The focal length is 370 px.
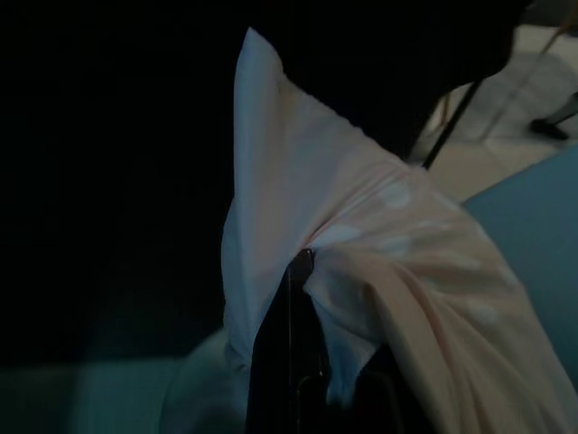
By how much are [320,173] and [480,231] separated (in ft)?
0.218

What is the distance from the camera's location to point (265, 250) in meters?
0.113

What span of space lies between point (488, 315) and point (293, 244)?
6.3 cm

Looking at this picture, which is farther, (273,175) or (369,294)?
(273,175)

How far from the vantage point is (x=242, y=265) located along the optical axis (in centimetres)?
10.9

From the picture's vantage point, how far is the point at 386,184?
0.467ft

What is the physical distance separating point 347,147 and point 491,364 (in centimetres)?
9.0

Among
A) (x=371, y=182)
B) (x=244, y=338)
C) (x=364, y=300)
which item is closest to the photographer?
(x=364, y=300)

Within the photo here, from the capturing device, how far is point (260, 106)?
0.438 feet

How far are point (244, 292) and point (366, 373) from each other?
0.157 feet

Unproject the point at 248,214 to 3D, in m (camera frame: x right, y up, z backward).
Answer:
(-0.013, -0.001, -0.118)

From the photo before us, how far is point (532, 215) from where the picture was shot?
317 mm

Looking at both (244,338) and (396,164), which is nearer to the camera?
(244,338)

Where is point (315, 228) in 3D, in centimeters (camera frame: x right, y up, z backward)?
(0.9, -0.5, -12.0)

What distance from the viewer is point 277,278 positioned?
106mm

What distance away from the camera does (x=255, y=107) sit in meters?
0.132

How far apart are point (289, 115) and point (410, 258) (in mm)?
72

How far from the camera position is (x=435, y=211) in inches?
5.52

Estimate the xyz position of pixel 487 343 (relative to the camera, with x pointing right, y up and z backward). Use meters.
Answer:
(0.053, -0.035, -0.098)

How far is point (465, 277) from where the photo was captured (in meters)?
0.121

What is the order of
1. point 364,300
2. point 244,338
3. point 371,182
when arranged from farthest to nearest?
point 371,182 > point 244,338 > point 364,300

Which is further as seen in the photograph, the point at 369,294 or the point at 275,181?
the point at 275,181

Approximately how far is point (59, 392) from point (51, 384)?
28 mm
